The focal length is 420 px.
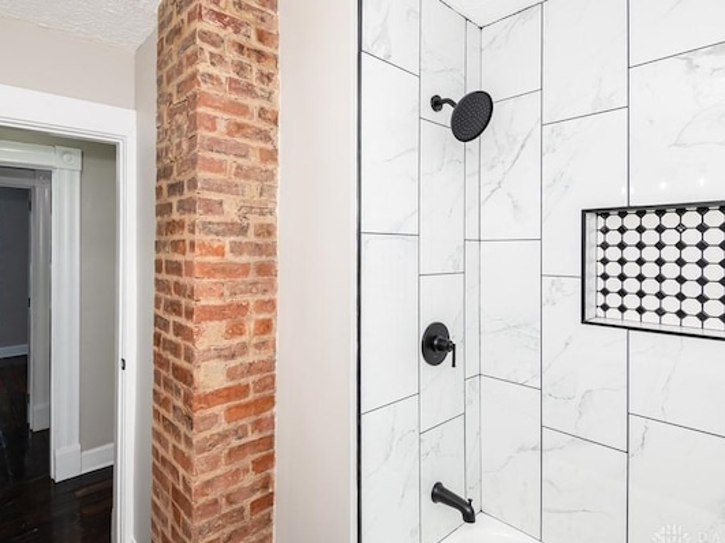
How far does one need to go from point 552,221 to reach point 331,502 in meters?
1.17

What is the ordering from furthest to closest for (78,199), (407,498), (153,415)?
(78,199)
(153,415)
(407,498)

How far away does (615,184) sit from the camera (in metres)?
1.29

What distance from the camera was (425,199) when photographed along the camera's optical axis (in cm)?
142

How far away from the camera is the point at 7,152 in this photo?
8.04 ft

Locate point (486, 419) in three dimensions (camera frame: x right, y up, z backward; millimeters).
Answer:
(492, -585, -1651)

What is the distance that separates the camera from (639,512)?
1255 mm

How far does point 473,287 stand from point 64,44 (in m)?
1.93

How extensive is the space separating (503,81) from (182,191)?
49.1 inches

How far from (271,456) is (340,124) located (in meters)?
1.18

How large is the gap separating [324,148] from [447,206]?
0.49 meters

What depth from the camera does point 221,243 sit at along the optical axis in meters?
1.40

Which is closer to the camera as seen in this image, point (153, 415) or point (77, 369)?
point (153, 415)

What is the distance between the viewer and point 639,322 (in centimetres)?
128

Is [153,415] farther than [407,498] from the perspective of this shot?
Yes

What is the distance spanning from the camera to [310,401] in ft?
4.53

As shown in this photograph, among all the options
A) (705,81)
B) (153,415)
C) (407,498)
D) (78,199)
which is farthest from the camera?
(78,199)

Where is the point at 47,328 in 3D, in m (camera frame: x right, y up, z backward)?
(-2.61, -0.47, -3.48)

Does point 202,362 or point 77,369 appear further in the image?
point 77,369

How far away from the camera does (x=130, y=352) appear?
1904mm

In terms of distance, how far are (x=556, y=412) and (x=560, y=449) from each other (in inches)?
4.9

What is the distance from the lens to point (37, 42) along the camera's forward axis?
1664 mm

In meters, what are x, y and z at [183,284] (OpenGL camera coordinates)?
(-0.61, -0.04, -1.43)
